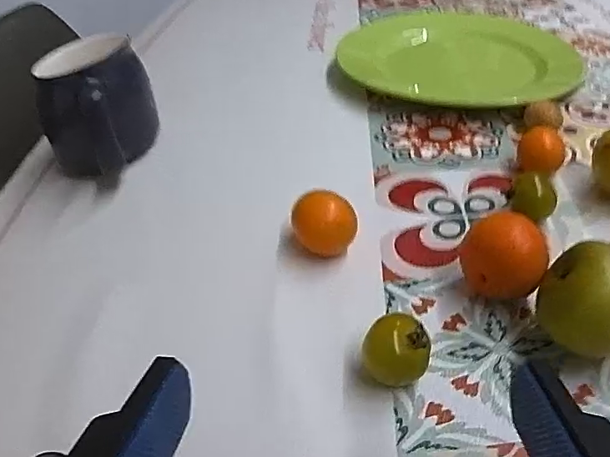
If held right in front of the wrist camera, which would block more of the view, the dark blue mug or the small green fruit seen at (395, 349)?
the dark blue mug
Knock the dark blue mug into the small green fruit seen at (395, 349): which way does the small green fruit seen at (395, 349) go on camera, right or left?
right
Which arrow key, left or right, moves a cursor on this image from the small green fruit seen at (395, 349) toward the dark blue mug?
left
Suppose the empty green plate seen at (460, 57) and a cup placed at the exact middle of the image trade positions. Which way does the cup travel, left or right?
right
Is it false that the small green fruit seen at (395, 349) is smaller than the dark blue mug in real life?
no
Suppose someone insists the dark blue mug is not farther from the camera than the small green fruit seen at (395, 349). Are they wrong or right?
wrong
